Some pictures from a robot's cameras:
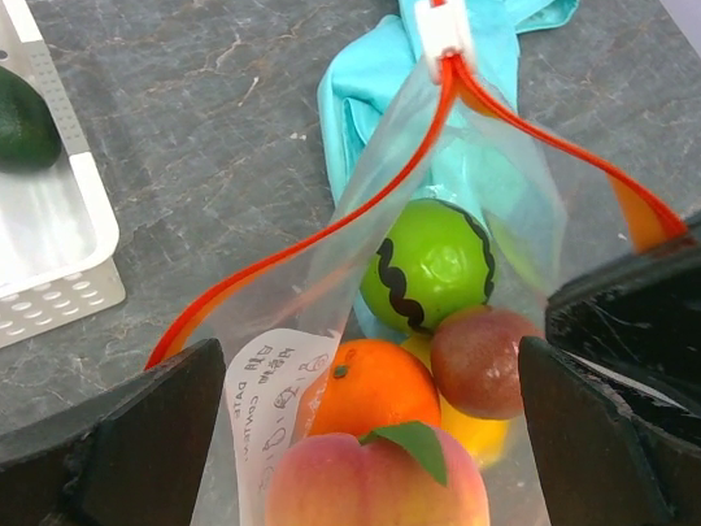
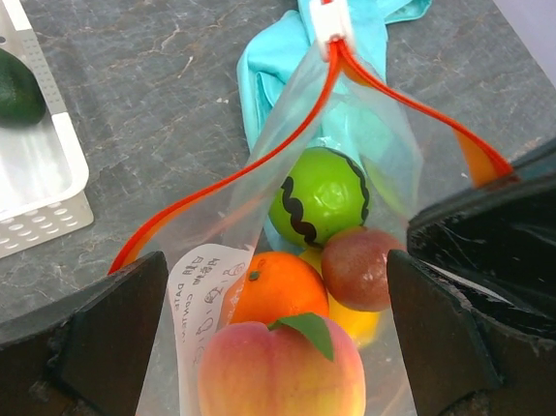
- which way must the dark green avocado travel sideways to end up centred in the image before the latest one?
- Right.
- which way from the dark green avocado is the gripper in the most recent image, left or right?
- Right.
